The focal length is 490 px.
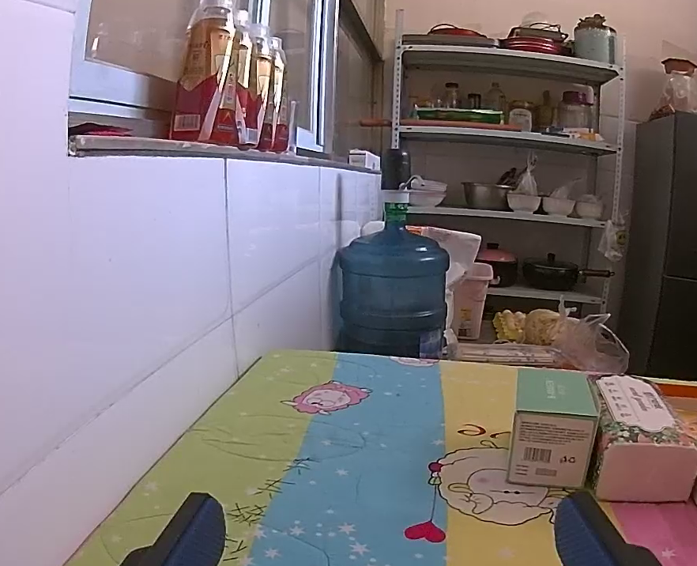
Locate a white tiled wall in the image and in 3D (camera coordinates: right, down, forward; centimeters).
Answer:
(42, 327), at (-19.8, 2.0, 26.7)

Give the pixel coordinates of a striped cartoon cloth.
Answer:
[366, 525]

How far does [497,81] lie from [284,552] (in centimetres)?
237.9

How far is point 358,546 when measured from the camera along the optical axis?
281 millimetres

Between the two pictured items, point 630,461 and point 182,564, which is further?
point 630,461

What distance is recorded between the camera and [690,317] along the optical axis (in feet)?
5.63

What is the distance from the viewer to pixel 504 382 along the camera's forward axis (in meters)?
0.54

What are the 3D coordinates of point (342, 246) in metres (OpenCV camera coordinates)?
(-0.016, -0.094, 1.239)

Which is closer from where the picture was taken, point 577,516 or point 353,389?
point 577,516

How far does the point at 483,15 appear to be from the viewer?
215.7 cm

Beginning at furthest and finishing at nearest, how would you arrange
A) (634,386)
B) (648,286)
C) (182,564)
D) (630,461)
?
(648,286), (634,386), (630,461), (182,564)

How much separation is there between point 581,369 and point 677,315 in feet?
3.39

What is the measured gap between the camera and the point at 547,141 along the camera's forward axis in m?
1.95

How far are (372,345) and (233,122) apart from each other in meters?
0.73

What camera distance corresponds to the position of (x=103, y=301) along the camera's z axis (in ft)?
1.10

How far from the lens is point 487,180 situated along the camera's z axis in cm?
225.9

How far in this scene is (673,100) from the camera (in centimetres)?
180.5

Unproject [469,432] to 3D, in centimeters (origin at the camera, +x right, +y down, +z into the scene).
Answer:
(11.1, 13.8, 42.5)

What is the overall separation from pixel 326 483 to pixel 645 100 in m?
2.57
